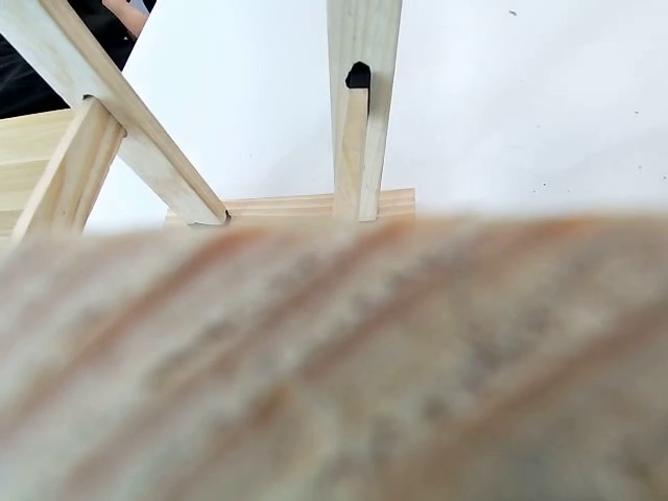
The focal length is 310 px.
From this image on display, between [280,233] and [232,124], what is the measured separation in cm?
37.3

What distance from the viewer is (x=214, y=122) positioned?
1.256 ft

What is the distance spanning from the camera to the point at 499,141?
30.4cm

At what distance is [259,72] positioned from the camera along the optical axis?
0.40 meters

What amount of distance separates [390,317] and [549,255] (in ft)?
0.13

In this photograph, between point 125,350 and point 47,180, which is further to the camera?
point 47,180

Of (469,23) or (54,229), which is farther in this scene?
(469,23)

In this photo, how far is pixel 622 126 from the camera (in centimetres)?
28.4

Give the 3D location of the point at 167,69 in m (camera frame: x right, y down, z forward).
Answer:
(-0.243, -0.283, 0.433)

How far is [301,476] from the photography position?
1.81 inches

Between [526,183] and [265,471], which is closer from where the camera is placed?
[265,471]

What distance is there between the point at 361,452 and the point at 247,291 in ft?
0.11

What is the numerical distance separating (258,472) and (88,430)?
29 mm

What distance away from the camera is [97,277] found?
6.4cm

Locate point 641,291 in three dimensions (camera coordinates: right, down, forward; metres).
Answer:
(0.063, 0.003, 0.067)

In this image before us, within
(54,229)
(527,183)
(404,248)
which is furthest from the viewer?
(527,183)

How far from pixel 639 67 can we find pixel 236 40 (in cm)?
46.9

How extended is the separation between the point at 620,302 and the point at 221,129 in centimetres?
41.3

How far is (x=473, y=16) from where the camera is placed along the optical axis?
1.204ft

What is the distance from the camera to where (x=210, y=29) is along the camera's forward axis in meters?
0.45

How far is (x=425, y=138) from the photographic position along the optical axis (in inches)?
12.59

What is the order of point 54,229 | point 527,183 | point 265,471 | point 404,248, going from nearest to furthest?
point 265,471 < point 404,248 < point 54,229 < point 527,183

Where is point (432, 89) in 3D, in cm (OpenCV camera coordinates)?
(9.4, -20.0, 34.0)
